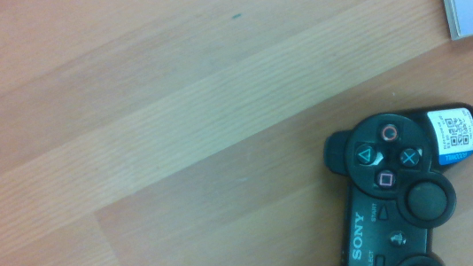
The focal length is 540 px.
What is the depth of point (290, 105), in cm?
31.7
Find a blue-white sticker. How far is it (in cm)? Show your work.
Pixel: (453, 125)
Edge pixels: (448, 109), (461, 160)
Apparent size = sqrt((461 - 448)^2 + (160 - 109)^2) = 53 px
Physical size: about 2.7 cm
Distance from the camera = focal length * physical size / apparent size = 540 * 2.7 / 53 = 27.5 cm
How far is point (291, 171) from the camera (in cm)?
31.6
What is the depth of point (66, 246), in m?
0.312
